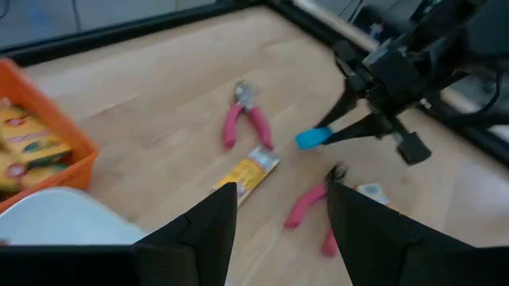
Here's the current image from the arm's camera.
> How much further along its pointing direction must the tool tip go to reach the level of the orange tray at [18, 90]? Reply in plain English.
About 16.8 cm.
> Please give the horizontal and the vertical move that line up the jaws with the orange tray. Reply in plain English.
Just 25.5 cm to the left and 2.0 cm up.
